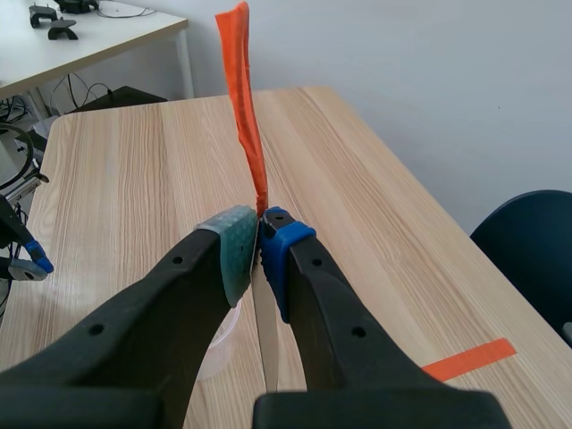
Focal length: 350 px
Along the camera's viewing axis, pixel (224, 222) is 107 mm out.
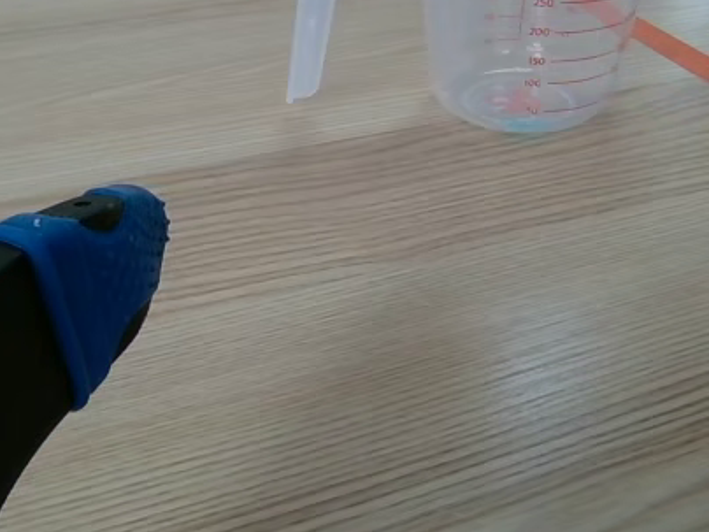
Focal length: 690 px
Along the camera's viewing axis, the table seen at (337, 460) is 161 mm out.
